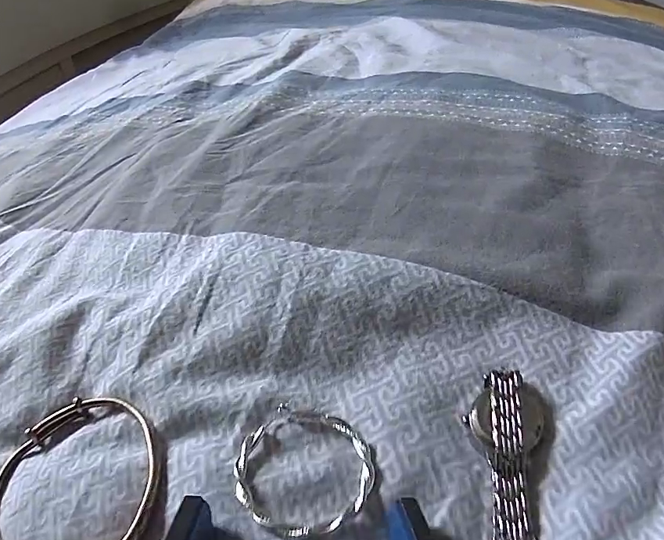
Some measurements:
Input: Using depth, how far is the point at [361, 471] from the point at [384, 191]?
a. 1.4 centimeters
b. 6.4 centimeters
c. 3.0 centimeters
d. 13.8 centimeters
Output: d
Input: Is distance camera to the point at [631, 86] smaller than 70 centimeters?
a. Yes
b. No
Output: a
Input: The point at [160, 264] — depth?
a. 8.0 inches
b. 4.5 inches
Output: a
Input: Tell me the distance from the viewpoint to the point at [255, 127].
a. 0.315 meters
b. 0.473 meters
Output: a
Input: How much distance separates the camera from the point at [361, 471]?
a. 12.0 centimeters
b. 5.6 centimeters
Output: a
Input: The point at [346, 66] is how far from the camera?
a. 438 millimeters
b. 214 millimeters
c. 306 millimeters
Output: a
